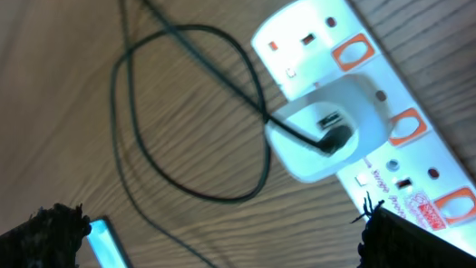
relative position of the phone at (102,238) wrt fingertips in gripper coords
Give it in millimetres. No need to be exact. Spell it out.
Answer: Left by one hundred eighty-eight millimetres, down by two hundred eighty-five millimetres, forward by two hundred fifty-three millimetres
